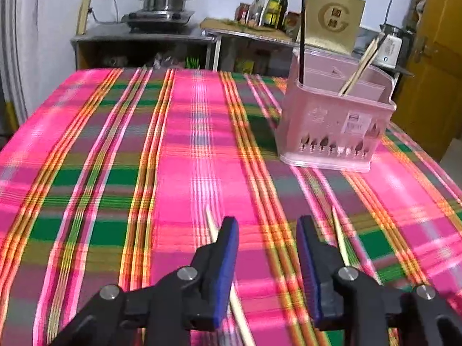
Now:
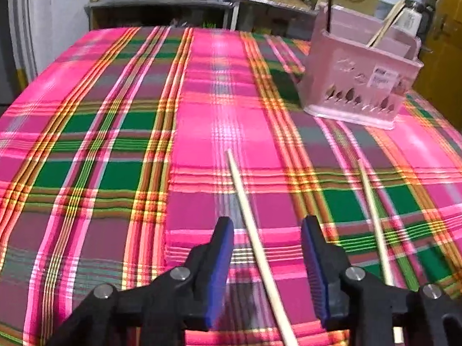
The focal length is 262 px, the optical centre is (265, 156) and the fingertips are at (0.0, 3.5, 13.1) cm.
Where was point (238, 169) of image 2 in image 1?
[216, 226]
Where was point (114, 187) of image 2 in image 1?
[102, 243]
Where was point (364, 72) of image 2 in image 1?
[338, 119]
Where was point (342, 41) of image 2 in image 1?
[314, 92]
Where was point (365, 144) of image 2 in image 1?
[340, 190]
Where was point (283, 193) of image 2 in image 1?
[258, 249]
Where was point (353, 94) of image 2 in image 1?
[328, 141]
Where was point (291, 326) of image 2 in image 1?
out of view
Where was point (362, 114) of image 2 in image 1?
[337, 159]
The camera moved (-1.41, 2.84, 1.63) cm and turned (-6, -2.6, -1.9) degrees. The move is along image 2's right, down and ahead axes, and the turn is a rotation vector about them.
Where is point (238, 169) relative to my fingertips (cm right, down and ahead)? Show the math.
Match in image 1: (216, 226)
Lens distortion: too large to triangulate
Estimated depth ~ 23.5 cm
Right of the camera = (x - centre x) * depth / focal length = (238 - 265) * 23.5 / 262 = -2.4 cm
Down from the camera = (y - centre y) * depth / focal length = (169 - 156) * 23.5 / 262 = 1.2 cm
From the fingertips = (right, down, depth) - fingertips = (-2.4, 1.2, 23.5) - (0.0, 3.5, 13.1) = (-2.4, -2.3, 10.4) cm
Between the fingers? no
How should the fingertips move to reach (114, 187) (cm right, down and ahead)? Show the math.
Match in image 1: (102, 243)
Lens distortion: too large to triangulate
Estimated depth ~ 19.0 cm
Right of the camera ~ -12.6 cm
Down from the camera ~ 2.6 cm
From the fingertips = (right, down, depth) - fingertips = (-12.6, 2.6, 19.0) - (0.0, 3.5, 13.1) = (-12.6, -0.9, 5.9) cm
Between the fingers? no
